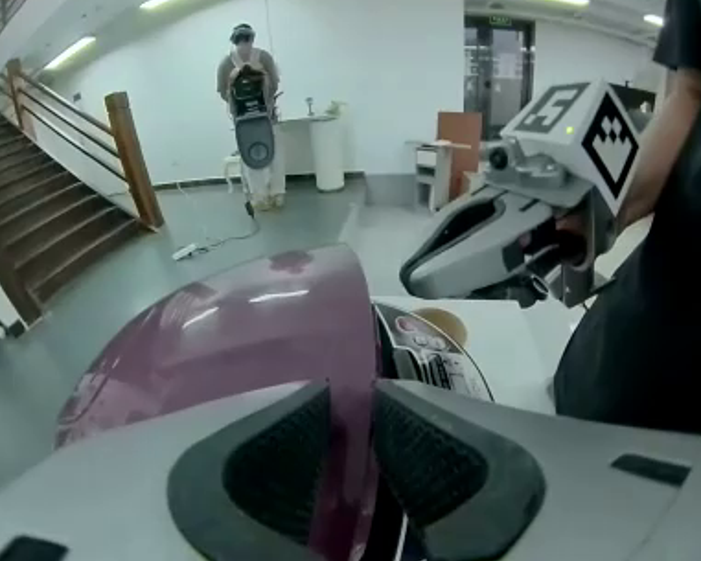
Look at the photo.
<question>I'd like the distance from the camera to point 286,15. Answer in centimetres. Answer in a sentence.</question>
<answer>It's 200 cm away.</answer>
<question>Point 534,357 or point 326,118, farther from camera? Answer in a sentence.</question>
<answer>The farther one is point 326,118.</answer>
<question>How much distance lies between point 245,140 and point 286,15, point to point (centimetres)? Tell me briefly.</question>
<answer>Around 148 cm, point to point.</answer>
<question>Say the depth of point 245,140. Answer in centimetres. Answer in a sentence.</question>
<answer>I'd estimate 206 cm.</answer>
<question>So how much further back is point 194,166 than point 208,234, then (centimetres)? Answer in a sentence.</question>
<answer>Point 194,166 sits 102 cm further back.</answer>
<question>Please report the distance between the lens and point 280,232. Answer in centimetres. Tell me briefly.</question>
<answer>About 207 cm.</answer>
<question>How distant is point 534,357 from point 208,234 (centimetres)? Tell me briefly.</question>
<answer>approx 228 cm</answer>
